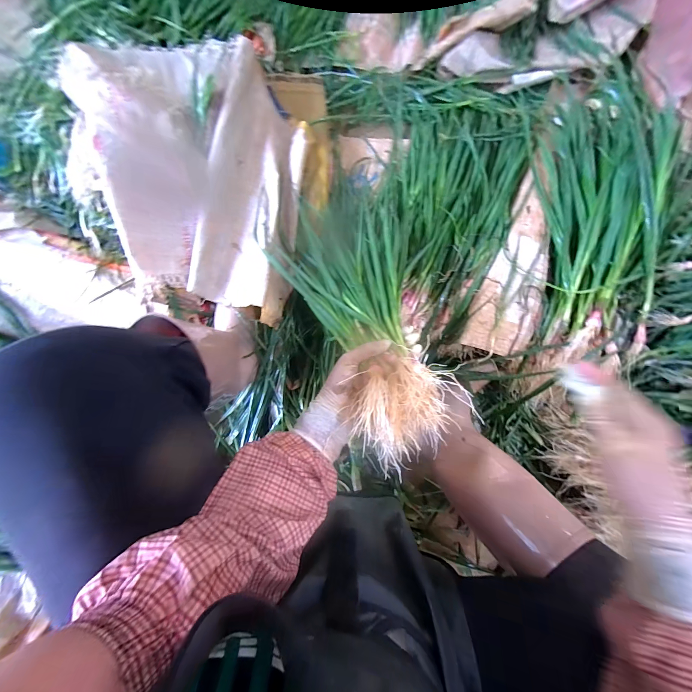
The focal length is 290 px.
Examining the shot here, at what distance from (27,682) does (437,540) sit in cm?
63.7

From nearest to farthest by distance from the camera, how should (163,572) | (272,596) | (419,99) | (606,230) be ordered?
(163,572) → (272,596) → (606,230) → (419,99)

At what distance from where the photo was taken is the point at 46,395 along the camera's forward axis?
20.2 cm

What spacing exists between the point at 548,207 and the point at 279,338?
588 millimetres

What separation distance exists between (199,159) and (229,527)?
67.5 centimetres

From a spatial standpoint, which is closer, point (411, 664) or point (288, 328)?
point (411, 664)

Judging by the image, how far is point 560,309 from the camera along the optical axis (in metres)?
0.558

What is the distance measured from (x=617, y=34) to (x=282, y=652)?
1288 millimetres

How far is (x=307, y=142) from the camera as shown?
0.677m

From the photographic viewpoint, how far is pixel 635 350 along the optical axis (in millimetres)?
564

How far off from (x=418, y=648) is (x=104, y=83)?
0.959 meters

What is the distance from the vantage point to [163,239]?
60.1 centimetres

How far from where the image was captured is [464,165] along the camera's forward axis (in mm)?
656

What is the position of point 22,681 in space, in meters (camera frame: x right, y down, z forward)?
(-0.159, 0.165, 0.144)

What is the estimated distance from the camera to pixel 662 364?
22.07 inches

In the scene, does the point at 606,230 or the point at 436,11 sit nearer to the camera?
the point at 606,230

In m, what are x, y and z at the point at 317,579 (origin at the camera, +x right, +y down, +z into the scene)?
(-0.031, 0.250, 0.315)

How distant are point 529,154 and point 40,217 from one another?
3.558 ft

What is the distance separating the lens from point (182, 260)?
62.4 centimetres

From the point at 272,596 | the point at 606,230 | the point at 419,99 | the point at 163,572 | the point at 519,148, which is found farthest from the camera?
the point at 419,99

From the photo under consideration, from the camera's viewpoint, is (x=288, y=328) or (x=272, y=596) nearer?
(x=272, y=596)

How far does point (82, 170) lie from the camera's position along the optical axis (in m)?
0.569

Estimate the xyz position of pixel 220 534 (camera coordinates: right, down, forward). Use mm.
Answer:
(-107, 161, 250)
